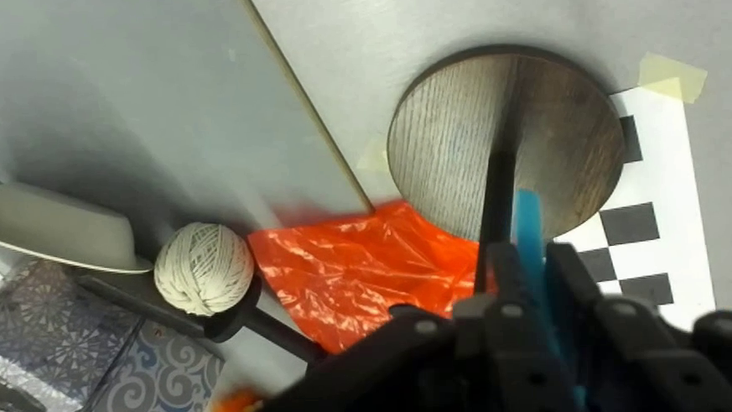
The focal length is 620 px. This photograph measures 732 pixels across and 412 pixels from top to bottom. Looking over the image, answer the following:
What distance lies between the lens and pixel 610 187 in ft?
1.40

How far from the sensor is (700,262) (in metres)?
0.47

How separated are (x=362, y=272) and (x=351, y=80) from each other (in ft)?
0.56

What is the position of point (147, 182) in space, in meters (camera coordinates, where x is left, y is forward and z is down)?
(0.188, 0.551, -0.020)

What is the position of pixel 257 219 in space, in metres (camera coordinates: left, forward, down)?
(0.094, 0.551, 0.012)

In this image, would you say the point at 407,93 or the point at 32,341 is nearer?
the point at 407,93

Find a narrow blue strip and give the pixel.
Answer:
(527, 226)

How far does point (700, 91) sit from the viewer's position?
15.04 inches

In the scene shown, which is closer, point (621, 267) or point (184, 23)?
point (184, 23)

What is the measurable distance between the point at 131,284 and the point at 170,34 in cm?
23.8

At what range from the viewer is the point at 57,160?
55.5cm

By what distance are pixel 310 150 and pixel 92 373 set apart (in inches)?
11.56

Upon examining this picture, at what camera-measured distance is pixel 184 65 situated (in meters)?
0.46

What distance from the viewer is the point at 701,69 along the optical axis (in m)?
0.37

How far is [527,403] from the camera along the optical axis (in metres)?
0.09

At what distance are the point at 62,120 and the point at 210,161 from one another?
0.12 meters

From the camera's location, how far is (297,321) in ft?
1.90
